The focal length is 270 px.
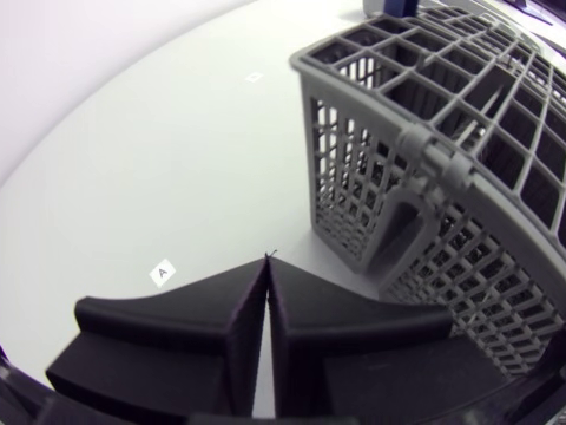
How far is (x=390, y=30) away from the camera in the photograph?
0.327ft

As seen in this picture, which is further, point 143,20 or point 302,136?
point 143,20

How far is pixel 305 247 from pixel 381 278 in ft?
0.175

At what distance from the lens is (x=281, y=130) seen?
0.231 meters

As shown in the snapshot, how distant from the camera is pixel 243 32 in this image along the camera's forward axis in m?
0.362

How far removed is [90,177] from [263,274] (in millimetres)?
250

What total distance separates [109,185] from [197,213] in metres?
0.112

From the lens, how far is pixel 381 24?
0.321ft

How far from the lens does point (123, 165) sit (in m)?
0.234

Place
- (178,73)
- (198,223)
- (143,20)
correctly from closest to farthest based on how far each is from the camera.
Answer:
(198,223) < (178,73) < (143,20)

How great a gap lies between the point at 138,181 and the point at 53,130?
280 millimetres

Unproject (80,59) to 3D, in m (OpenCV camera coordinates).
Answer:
(-0.338, -0.249, 0.296)

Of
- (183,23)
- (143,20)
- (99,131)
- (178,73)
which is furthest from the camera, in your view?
(183,23)

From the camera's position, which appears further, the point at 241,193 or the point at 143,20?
the point at 143,20

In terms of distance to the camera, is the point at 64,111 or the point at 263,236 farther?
the point at 64,111

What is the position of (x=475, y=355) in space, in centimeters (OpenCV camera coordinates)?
(3.5, 2.7, 3.4)

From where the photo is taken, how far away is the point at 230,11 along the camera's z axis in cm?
44.5

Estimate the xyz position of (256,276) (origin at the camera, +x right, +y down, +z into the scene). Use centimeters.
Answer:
(-0.8, 2.0, 8.3)

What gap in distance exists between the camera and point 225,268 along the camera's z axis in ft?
0.564

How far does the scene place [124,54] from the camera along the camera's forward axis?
359mm

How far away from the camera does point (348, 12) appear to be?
0.382 m

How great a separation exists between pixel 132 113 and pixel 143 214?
164 millimetres

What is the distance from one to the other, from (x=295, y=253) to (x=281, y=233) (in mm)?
18
